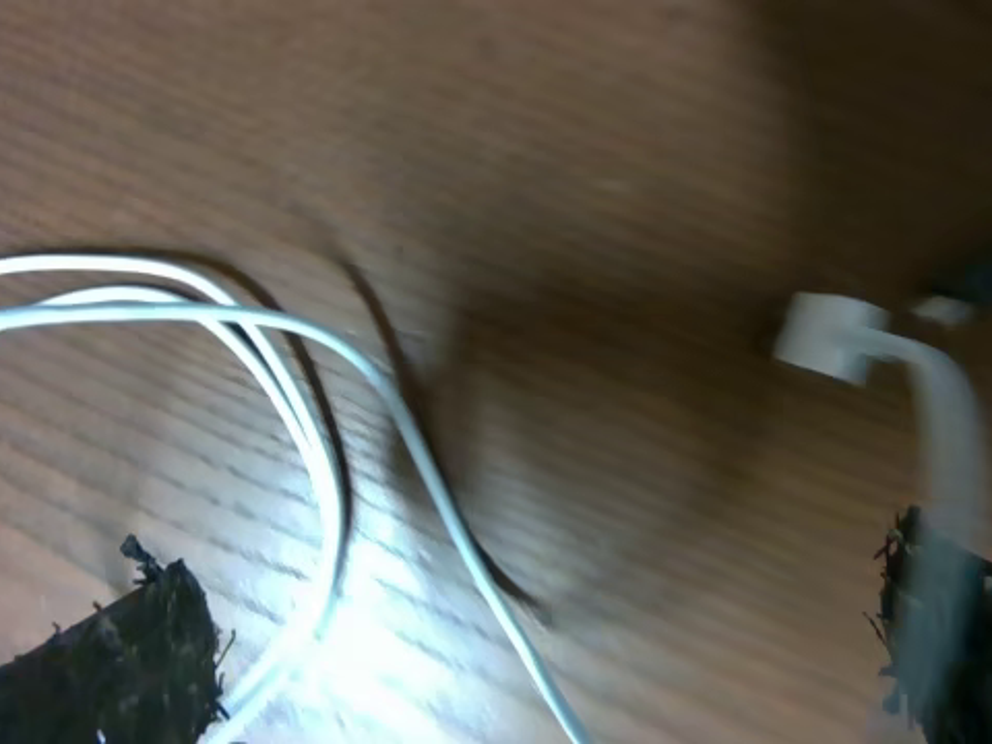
Is the white plug at [817, 348] beyond where the jaws end up after a 0.04 m advance along their pointing direction? Yes or no?
Yes
Tell me the sideways distance I'd have to cover to line up with the white plug at [817, 348]. Answer in m.
0.060 to the right
